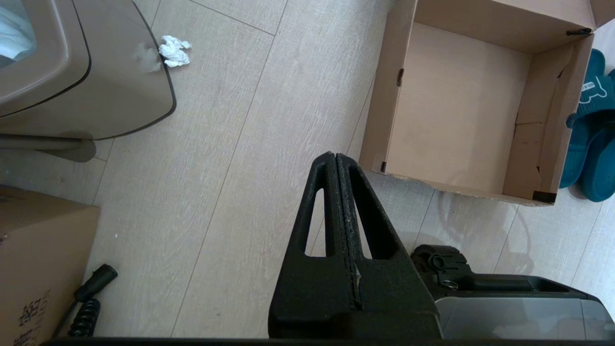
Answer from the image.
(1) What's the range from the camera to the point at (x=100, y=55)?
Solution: around 30.5 centimeters
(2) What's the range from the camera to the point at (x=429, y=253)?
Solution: around 60.0 centimeters
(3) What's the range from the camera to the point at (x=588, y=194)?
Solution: around 70.7 centimeters
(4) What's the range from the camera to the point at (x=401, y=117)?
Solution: around 65.0 centimeters
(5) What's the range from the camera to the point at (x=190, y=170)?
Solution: around 60.5 centimeters
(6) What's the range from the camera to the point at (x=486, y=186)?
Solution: around 69.7 centimeters
